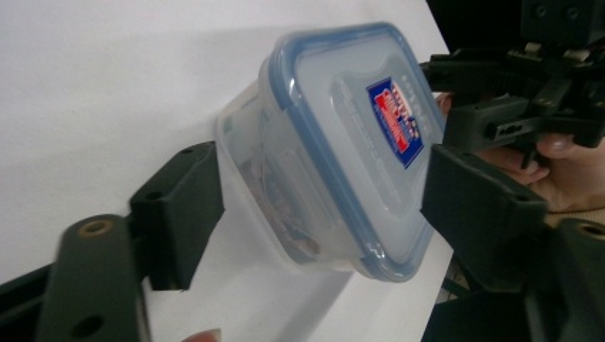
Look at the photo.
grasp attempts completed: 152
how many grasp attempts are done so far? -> 152 grasp attempts
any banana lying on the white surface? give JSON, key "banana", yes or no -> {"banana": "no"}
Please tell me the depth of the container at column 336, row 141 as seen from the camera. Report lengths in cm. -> 10.0 centimeters
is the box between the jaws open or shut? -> shut, lid on
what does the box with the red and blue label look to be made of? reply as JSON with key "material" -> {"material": "plastic"}
